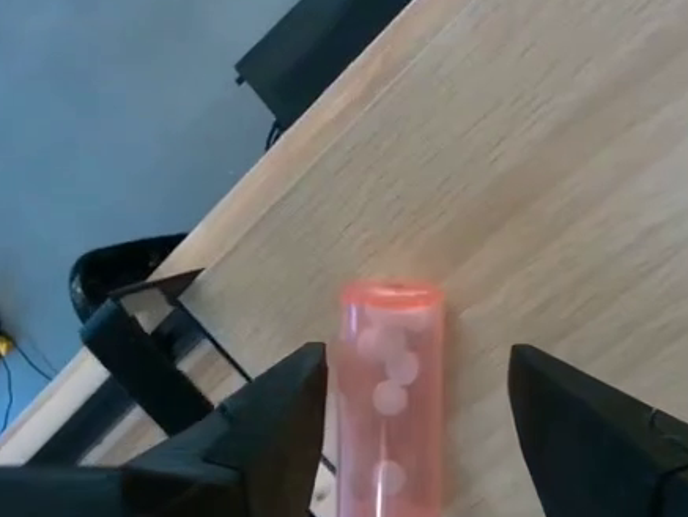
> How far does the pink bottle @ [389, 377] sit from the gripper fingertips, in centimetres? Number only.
0.8
